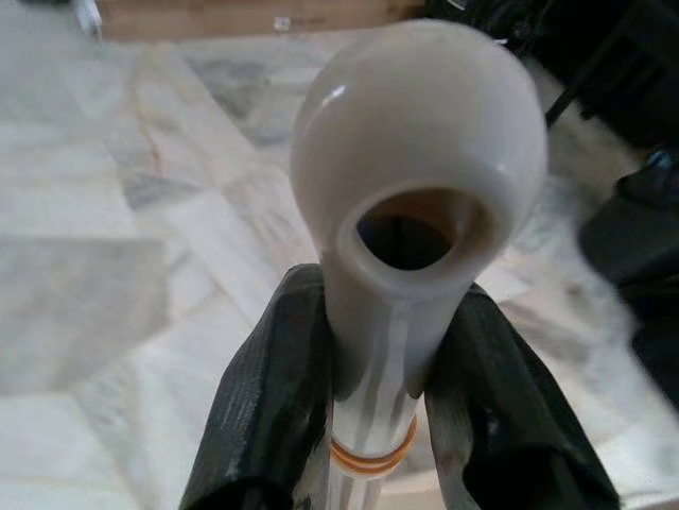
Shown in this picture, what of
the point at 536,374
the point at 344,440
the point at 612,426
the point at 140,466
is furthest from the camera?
the point at 612,426

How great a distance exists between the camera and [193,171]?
99.8 cm

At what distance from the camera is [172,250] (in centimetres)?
88.2

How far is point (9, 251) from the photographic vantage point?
2.685 feet

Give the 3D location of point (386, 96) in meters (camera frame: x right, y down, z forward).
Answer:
(0.006, -0.024, 0.066)

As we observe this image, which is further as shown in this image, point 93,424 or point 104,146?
point 104,146

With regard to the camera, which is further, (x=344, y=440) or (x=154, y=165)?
(x=154, y=165)

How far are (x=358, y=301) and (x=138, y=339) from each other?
2.754 feet

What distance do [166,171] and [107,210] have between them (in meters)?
0.16

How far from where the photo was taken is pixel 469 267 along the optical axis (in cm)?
6.2

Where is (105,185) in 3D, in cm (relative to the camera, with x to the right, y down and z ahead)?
(-52.0, -14.2, 92.2)

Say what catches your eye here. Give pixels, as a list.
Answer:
- cream broom handle [414,191]

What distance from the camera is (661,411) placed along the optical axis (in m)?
0.96

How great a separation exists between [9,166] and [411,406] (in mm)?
1093

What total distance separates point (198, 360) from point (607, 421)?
841 millimetres

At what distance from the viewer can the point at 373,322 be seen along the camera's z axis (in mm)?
65

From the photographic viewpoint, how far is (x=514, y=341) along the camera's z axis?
70 mm

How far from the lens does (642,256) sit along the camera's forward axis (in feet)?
3.34
